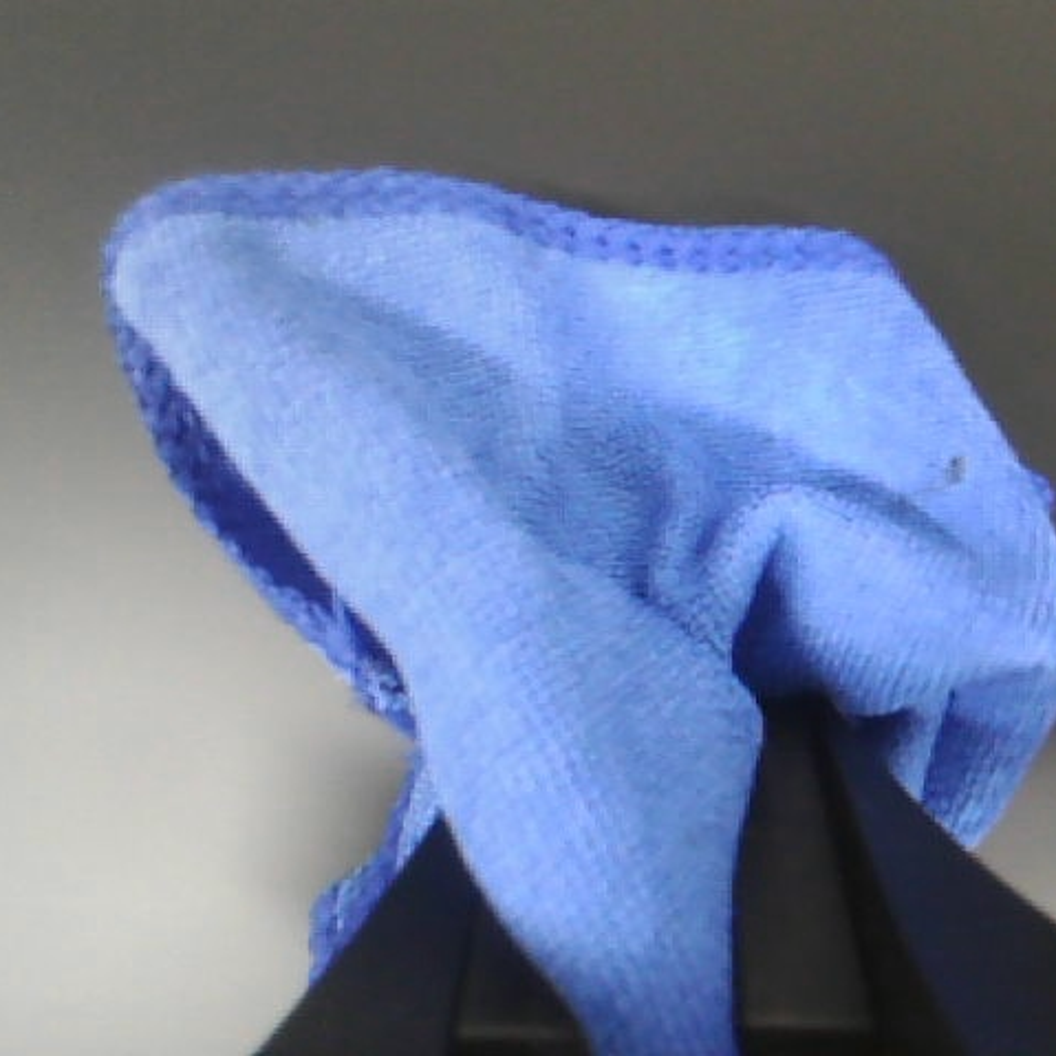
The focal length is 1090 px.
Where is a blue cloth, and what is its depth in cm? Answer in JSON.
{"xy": [585, 481], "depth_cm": 12.2}
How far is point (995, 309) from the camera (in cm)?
15.7
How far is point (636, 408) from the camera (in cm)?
13.1
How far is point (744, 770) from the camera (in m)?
0.098
